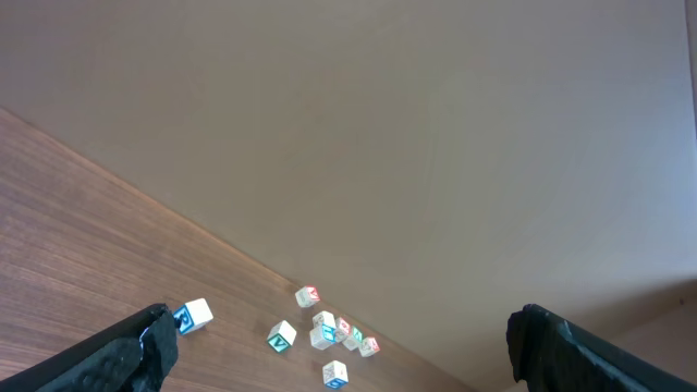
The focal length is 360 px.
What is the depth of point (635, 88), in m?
0.538
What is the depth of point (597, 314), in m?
0.932
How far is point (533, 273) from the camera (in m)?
0.786
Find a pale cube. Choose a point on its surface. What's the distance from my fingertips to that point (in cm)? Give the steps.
Where the fingertips would meet: pixel (346, 322), depth ≈ 9.5 cm
Pale cube: pixel (194, 316), depth ≈ 42.8 cm
Forward = object depth − fingertip depth = 42.8 − 9.5 = 33.3 cm
Right of the fingertips ≈ -18.8 cm
Down from the fingertips ≈ 11.1 cm
Total distance = √(forward² + right² + down²) = √(33.3² + (-18.8)² + 11.1²) = 39.8 cm
